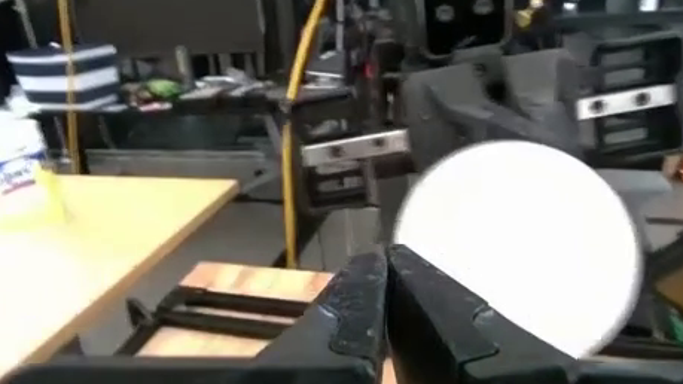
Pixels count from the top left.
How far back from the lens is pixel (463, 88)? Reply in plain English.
The estimated depth of pixel (463, 88) from the camera is 196 mm.
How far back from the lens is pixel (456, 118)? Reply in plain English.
The estimated depth of pixel (456, 118) from the camera is 192 mm.
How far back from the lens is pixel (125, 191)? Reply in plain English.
The estimated depth of pixel (125, 191) from the camera is 1107 mm.
